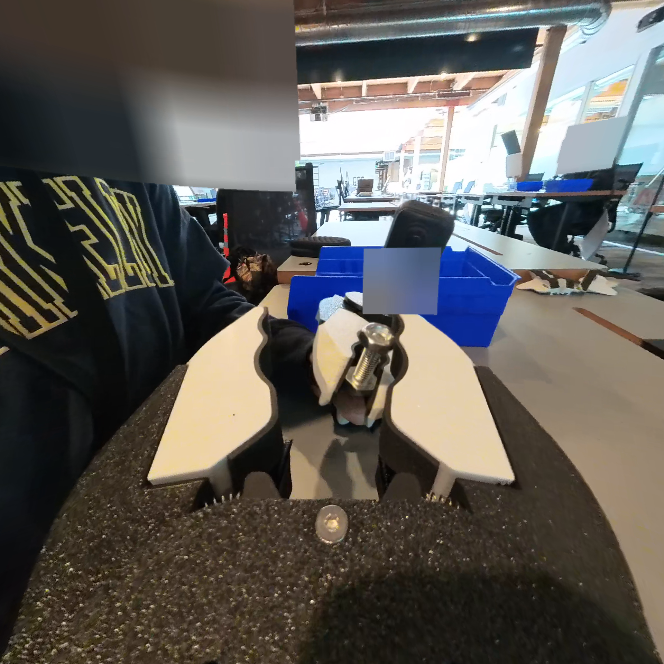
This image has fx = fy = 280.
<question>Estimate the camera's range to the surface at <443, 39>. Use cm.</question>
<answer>It's roughly 383.1 centimeters from the lens.</answer>
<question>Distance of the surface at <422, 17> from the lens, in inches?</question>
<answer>132.9 inches.</answer>
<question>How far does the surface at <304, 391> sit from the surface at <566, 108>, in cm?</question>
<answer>~693.4 centimeters</answer>
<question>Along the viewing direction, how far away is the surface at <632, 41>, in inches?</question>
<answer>It's about 147.0 inches away.</answer>
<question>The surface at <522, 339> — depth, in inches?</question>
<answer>Around 16.0 inches.</answer>
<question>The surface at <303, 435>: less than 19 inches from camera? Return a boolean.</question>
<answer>true</answer>
